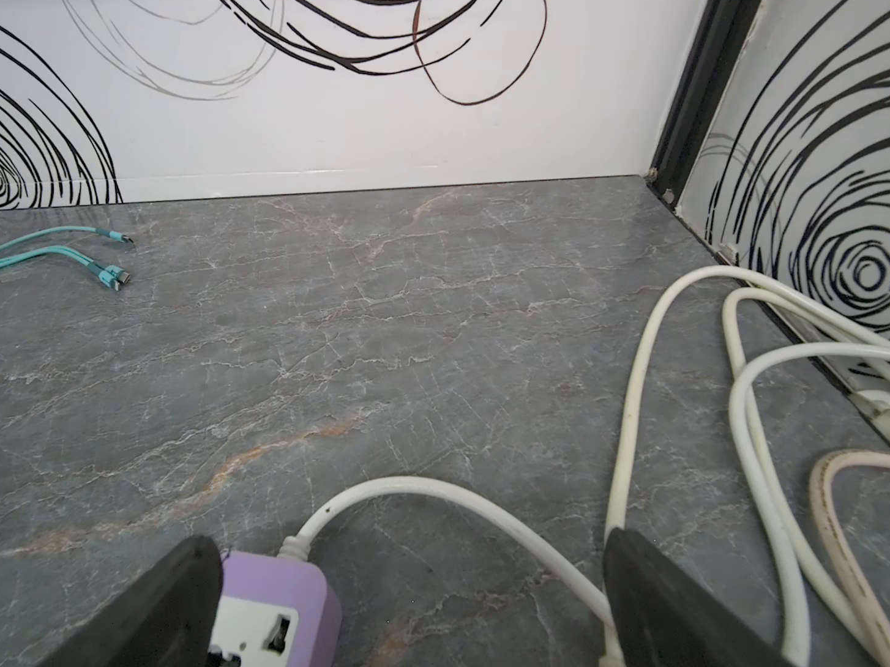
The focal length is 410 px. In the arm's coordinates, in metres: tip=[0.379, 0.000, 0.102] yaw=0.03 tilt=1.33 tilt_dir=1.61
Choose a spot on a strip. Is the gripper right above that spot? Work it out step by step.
Strip: at (274, 587)
Where the gripper would land: (417, 662)
Gap right in the picture ~ -0.052 m
Gap up in the picture ~ 0.016 m
Picture right, in the arm's axes = (cos(yaw), sin(yaw)) = (cos(0.03), sin(0.03)) = (1.000, 0.030)
Picture up, in the arm's axes = (-sin(yaw), cos(yaw)) = (-0.030, 1.000)
Move = gap right * picture right + gap up * picture up = -0.052 * (1.000, 0.030) + 0.016 * (-0.030, 1.000) = (-0.052, 0.014) m
New position = tip + move = (0.379, 0.000) + (-0.052, 0.014) = (0.327, 0.014) m
Length of the move = sqrt((-0.052)**2 + 0.014**2) = 0.054 m
Lined up (within 0.02 m)? 0.054 >= 0.02, so no
